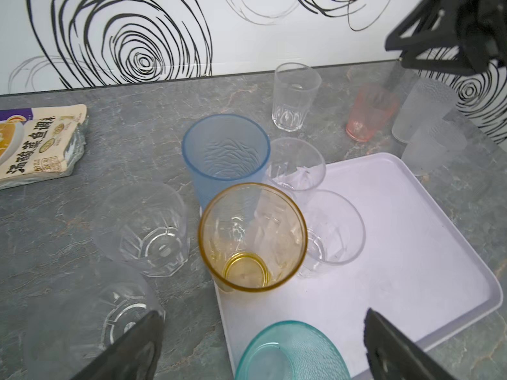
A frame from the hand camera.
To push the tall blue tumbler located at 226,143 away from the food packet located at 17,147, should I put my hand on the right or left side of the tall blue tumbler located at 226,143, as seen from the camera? Left
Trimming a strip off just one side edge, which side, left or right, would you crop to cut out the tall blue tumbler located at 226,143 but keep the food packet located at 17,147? Right
